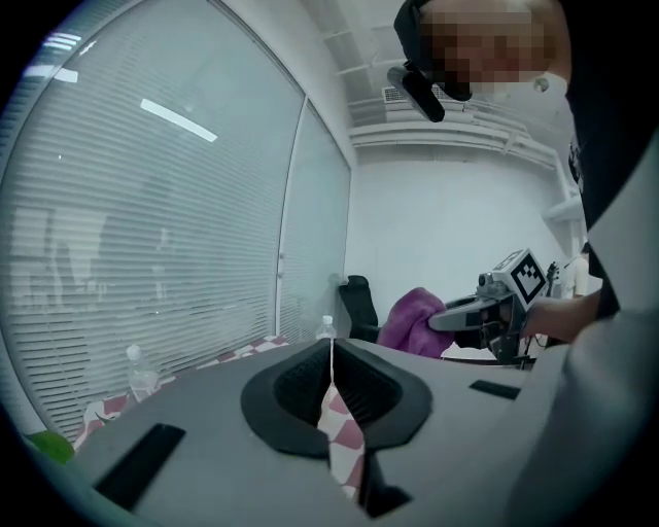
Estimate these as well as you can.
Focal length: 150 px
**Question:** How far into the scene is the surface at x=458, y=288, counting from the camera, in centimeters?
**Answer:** About 144.5 cm.

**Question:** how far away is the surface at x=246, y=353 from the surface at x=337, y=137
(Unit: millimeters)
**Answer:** About 1941 mm.

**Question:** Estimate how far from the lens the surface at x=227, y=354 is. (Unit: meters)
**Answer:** About 0.528 m.

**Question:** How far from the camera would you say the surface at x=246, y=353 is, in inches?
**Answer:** About 22.3 in.

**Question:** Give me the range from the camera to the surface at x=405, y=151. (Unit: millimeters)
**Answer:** About 1759 mm.

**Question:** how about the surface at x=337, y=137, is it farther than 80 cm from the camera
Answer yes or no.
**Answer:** Yes.

